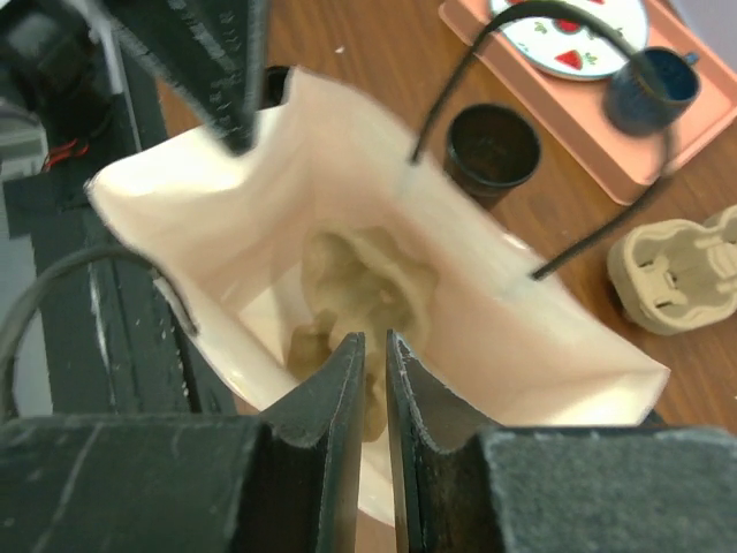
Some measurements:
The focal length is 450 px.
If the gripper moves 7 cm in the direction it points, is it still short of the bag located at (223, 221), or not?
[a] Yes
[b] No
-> a
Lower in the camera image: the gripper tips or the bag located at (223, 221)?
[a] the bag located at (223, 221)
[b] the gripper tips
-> b
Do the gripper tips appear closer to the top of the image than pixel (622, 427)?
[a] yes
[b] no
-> a
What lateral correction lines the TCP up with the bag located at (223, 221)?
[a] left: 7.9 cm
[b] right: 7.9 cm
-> a
